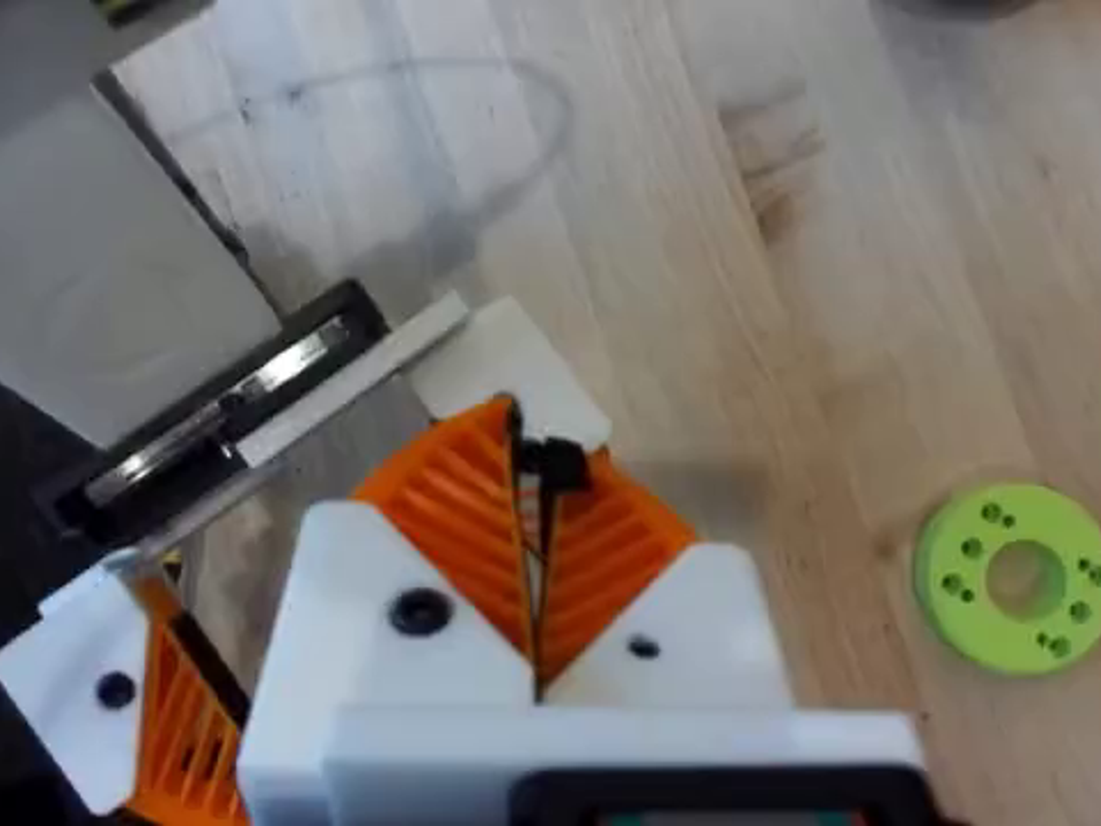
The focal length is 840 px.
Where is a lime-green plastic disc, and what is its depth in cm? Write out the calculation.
Pixel: (1033, 639)
Endpoints: (1014, 485), (1014, 673)
Apparent size = 673 - 485 = 188 px
Actual size ~ 8.7 cm
Depth = focal length * actual size / apparent size = 840 * 8.7 / 188 = 38.9 cm
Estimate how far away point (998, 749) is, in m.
0.404
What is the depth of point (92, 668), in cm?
22.5
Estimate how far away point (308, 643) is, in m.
0.135
